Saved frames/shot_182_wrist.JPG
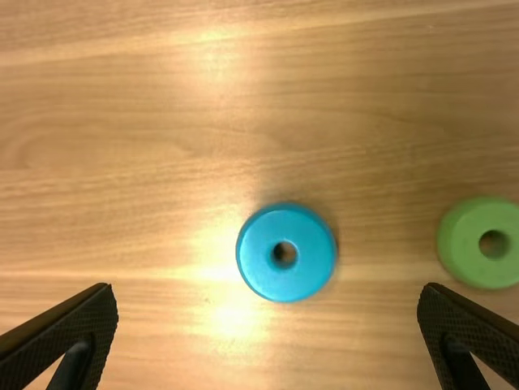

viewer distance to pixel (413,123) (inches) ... 7.8
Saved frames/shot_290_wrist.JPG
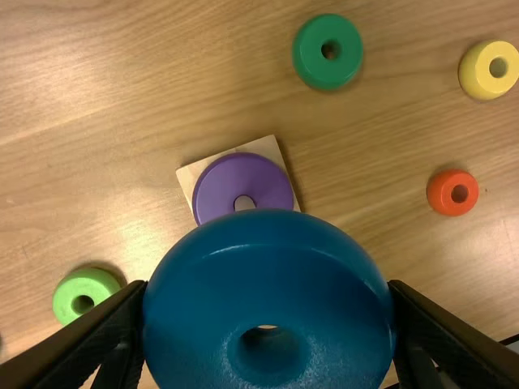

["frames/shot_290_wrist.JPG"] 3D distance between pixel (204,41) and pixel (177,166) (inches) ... 4.1
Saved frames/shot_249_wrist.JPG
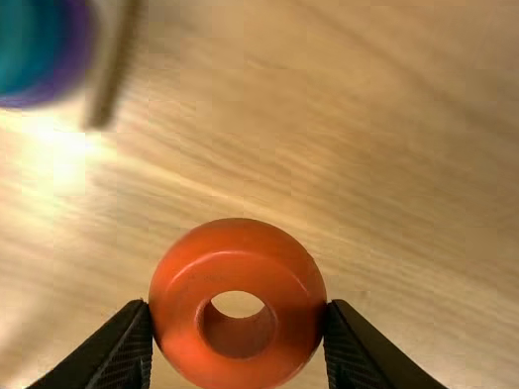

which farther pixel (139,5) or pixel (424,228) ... pixel (424,228)
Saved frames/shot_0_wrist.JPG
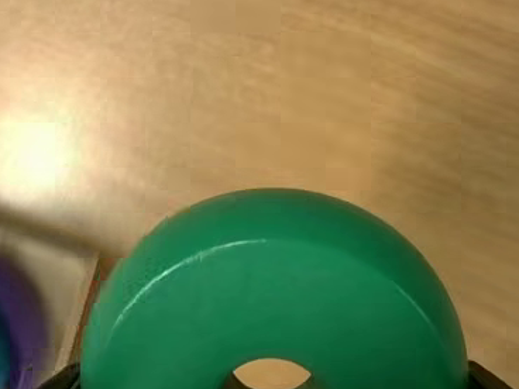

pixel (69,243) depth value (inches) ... 8.8
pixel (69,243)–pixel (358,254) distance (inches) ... 6.9
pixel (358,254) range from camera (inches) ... 2.9
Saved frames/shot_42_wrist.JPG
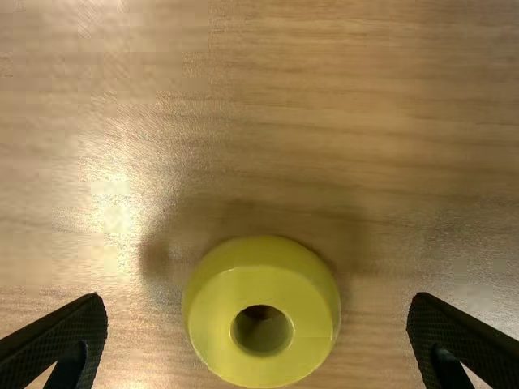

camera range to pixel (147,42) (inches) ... 3.6
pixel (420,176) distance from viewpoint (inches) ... 3.8
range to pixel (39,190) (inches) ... 4.1
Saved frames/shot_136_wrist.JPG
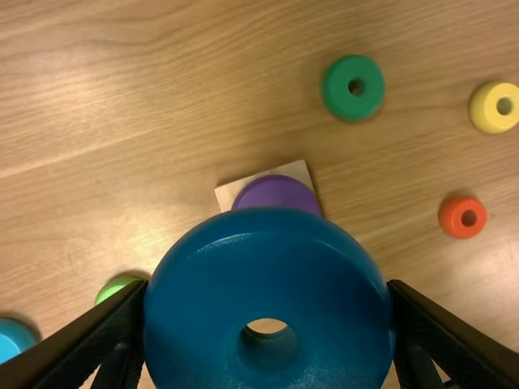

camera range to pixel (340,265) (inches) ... 2.8
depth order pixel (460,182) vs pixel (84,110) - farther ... pixel (460,182)
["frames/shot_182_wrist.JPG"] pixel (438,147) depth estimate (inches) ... 7.8
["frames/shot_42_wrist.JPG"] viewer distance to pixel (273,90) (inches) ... 3.7
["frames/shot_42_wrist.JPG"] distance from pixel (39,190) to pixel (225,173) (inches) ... 2.5
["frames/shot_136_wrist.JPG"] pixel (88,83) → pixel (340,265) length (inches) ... 11.1
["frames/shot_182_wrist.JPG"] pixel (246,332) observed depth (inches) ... 8.6
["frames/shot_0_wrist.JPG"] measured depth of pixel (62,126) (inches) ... 8.6
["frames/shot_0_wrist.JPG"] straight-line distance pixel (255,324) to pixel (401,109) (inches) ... 6.1
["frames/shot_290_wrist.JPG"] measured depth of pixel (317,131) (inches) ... 10.9
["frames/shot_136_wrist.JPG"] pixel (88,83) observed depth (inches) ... 10.7
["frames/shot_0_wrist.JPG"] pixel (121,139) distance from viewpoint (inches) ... 8.6
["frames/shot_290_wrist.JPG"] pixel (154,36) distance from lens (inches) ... 9.8
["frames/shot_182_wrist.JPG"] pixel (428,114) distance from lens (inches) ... 7.8
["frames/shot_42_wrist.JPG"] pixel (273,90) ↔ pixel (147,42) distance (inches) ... 1.5
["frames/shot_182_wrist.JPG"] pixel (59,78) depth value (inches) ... 9.0
